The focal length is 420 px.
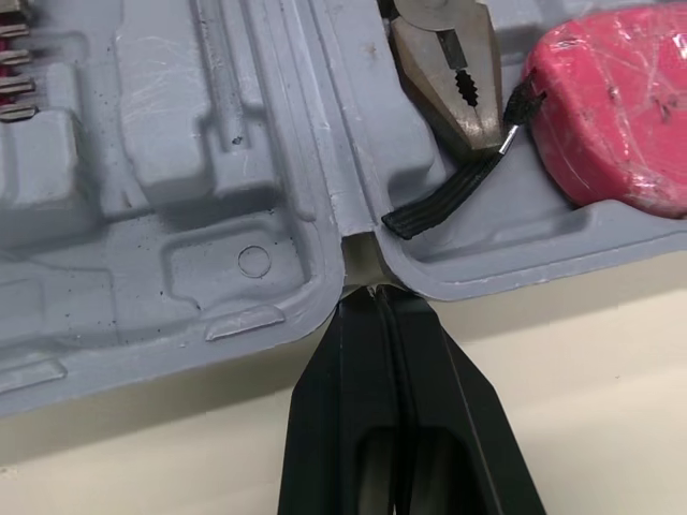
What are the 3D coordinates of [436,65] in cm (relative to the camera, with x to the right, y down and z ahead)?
(2.3, -4.8, 10.3)

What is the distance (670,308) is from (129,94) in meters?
0.142

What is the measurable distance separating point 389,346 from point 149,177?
63 mm

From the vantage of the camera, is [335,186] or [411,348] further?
[335,186]

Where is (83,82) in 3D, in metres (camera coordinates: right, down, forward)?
(-0.066, -0.046, 0.106)

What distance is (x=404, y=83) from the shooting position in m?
0.104

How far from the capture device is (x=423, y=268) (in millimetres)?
90

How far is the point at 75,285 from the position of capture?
3.84 inches

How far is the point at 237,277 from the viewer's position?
10.0cm

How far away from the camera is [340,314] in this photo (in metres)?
0.083

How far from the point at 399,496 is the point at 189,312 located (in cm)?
6.1

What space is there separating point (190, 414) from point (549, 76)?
0.118m

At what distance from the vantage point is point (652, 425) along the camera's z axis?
3.97 inches

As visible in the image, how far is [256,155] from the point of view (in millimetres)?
95

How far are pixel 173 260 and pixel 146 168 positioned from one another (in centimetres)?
2.2

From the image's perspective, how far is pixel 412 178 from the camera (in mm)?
98

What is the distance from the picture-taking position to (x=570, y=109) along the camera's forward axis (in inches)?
3.87

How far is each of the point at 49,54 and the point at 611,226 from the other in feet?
0.481

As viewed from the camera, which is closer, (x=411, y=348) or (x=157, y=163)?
(x=411, y=348)

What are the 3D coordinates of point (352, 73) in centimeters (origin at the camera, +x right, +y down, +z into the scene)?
(0.2, -4.6, 10.2)
